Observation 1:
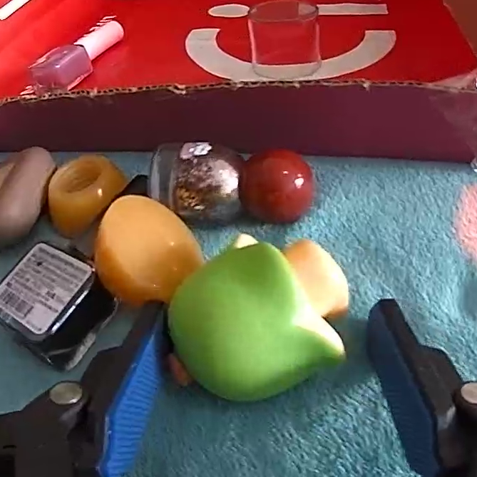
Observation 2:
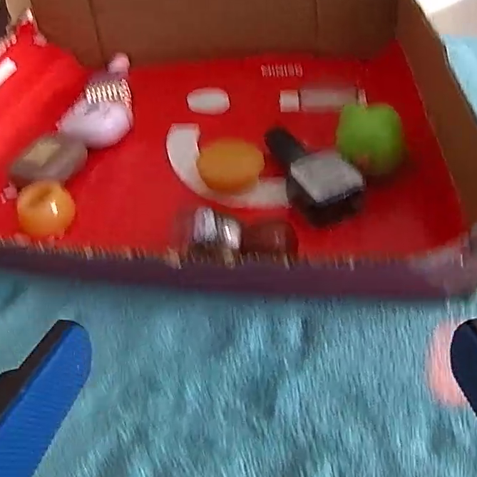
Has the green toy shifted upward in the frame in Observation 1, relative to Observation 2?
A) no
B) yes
A)
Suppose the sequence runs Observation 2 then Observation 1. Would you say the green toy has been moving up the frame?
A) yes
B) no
B)
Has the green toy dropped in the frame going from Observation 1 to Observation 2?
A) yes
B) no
B)
